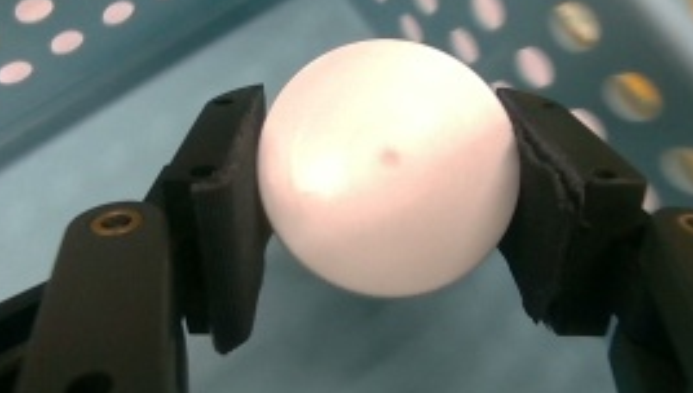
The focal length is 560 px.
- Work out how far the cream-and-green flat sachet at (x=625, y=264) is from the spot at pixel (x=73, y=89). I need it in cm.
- I don't see any cream-and-green flat sachet in this image.
